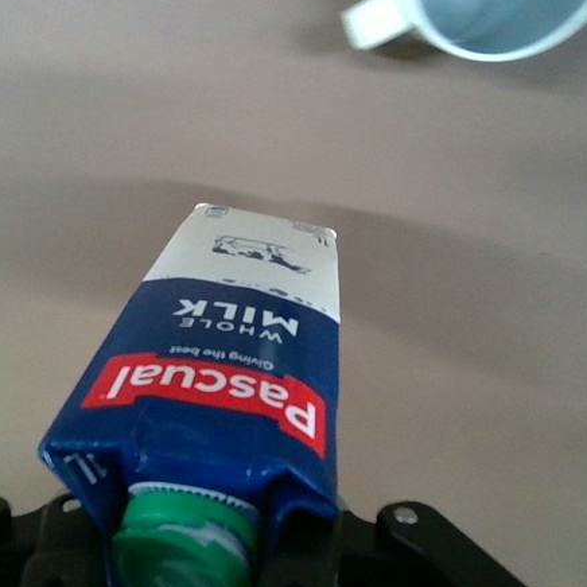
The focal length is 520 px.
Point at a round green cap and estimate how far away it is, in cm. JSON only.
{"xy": [183, 545], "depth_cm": 9.5}
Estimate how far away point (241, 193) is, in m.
0.361
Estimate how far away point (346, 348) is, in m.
0.399
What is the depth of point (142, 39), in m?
0.328
